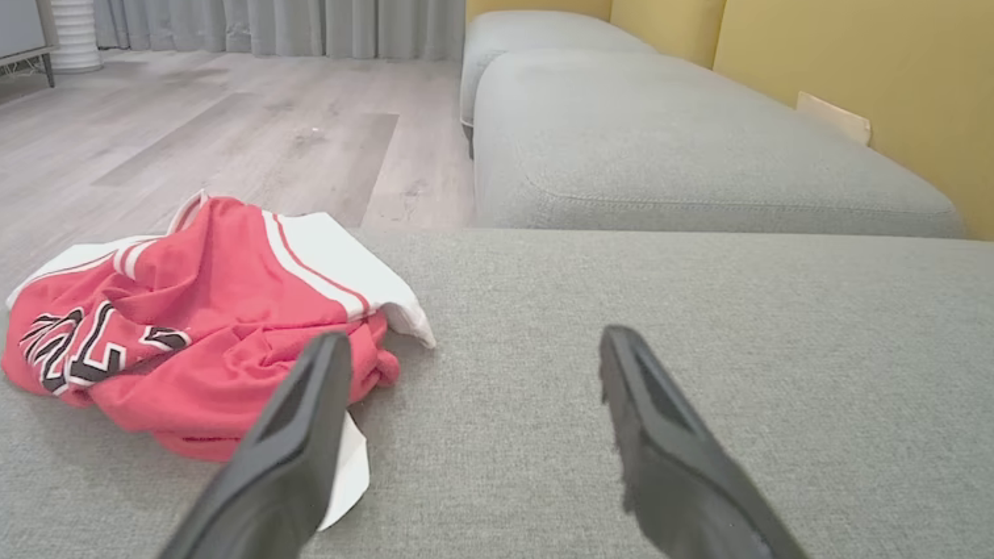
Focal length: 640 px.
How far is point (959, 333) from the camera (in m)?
0.376
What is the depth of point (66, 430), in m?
0.294
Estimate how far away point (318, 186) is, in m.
1.724
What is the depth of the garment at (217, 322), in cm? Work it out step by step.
Actual size ≈ 17.7 cm
Endpoints: (54, 395), (371, 254)
Apparent size = sqrt((371 - 54)^2 + (395 - 254)^2) = 347 px
Depth = focal length * actual size / apparent size = 640 * 17.7 / 347 = 32.6 cm
